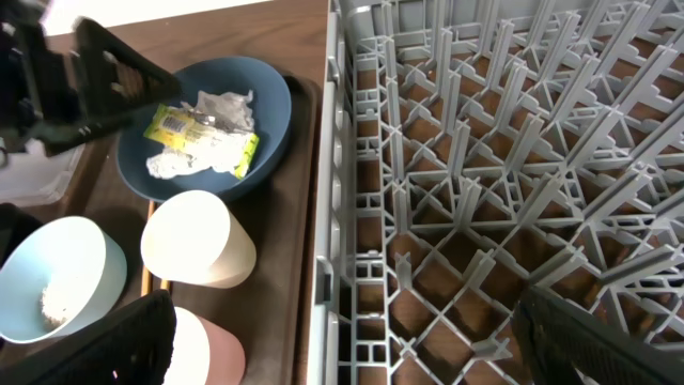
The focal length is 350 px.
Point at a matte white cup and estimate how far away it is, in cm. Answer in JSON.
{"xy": [198, 250], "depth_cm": 26.8}
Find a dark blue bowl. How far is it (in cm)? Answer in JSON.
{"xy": [221, 75], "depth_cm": 41.9}
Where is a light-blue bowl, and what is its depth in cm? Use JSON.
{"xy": [70, 247], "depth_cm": 36.3}
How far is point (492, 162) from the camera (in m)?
0.338
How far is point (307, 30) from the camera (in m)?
0.490
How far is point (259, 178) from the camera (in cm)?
34.7
